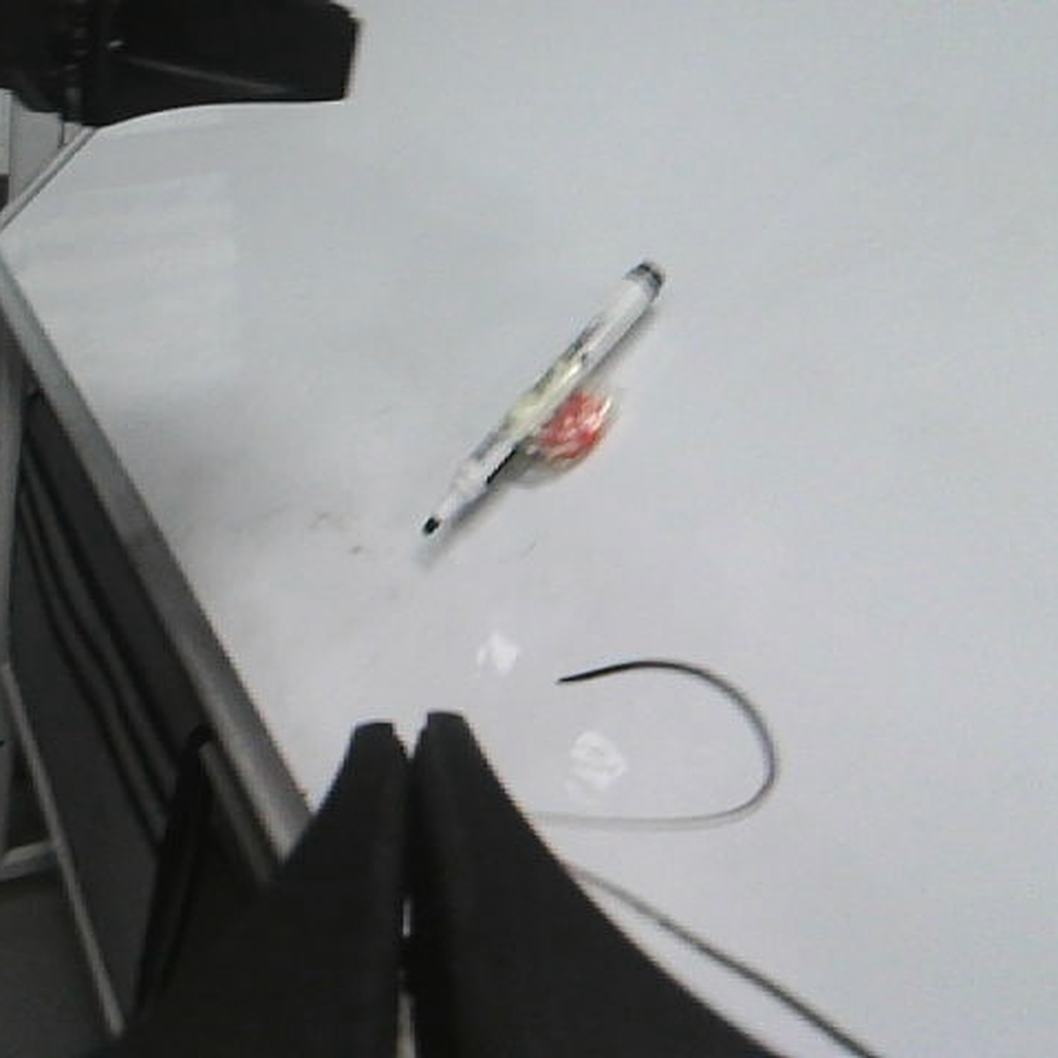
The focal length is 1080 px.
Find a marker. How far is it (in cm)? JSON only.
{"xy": [638, 292], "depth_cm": 43.2}
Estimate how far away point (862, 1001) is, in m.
0.298
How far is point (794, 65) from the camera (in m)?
0.449
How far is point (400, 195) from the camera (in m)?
0.558
